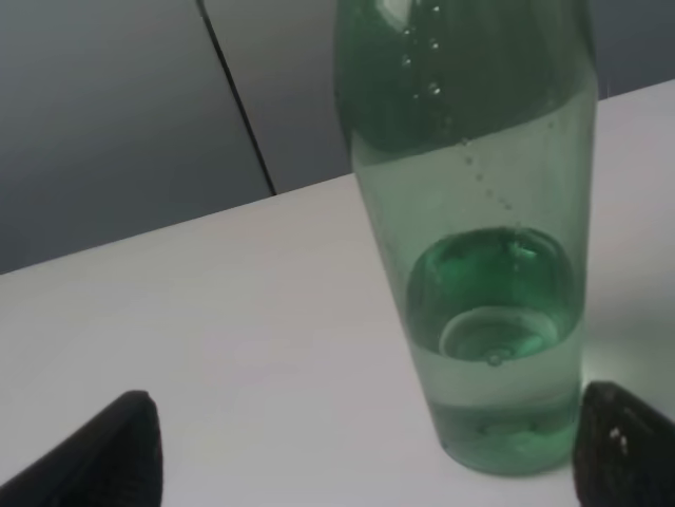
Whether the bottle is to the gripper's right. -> yes
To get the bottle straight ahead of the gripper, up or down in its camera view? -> up
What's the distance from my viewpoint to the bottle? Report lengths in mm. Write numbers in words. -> one hundred sixty-eight millimetres
